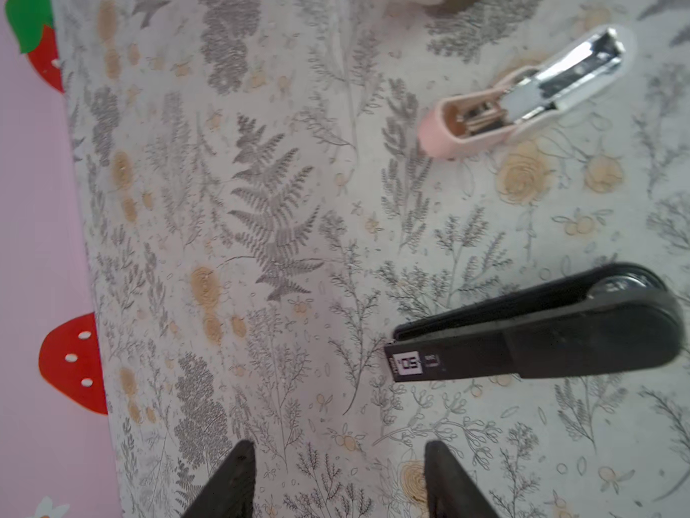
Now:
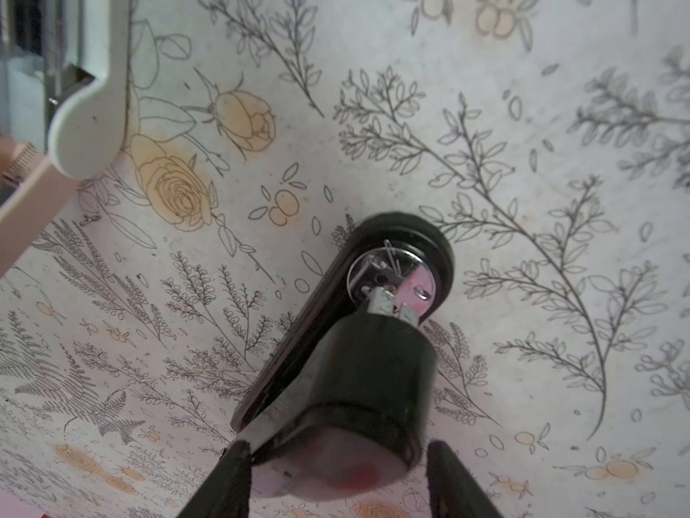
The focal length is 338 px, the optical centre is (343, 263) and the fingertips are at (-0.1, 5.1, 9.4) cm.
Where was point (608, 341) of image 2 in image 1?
out of view
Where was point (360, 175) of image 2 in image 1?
[644, 239]
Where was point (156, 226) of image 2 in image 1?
[485, 186]
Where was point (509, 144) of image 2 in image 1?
out of view
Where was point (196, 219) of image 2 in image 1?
[516, 198]
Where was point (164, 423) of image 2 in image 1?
[325, 303]
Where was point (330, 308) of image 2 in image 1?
[559, 295]
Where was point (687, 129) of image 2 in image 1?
out of view
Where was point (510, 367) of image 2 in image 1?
[640, 410]
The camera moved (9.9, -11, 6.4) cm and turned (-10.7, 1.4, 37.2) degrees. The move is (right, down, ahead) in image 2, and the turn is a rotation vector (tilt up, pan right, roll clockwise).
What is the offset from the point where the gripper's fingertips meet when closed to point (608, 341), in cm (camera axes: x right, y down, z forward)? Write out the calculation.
In image 1: out of view, so can't triangulate
Depth by eye ≈ 11.4 cm
Right of the camera = (x − centre x) × depth / focal length = (608 − 343) × 11.4 / 338 = 8.9 cm
Down from the camera = (y − centre y) × depth / focal length = (341 − 263) × 11.4 / 338 = 2.6 cm
From the fingertips = (right, down, depth) − fingertips = (8.9, 2.6, 11.4) − (-0.1, 5.1, 9.4) = (9.0, -2.5, 2.0) cm
Between the fingers? no
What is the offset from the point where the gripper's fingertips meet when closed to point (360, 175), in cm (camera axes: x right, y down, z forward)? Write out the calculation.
In image 1: (644, 239)
Lens distortion: small
With the camera's turn undone = (644, 239) rotated by (10.7, -1.4, -37.2) degrees = (554, -10)
Parallax in x = 554 − 360 = 194 px
Pixels from centre = 554 − 343 = 211 px
Depth = (focal length × move right − pixels from centre × move ahead) / parallax = (338 × 9.9 − 211 × 6.4) / 194 = (3346.2 − 1350.4) / 194 = 1995.8 / 194 = 10.3 cm
Right of the camera ≈ 0.5 cm
Down from the camera ≈ -2.5 cm
From the fingertips = (right, down, depth) − fingertips = (0.5, -2.5, 10.3) − (-0.1, 5.1, 9.4) = (0.6, -7.6, 0.9) cm
Between the fingers? no
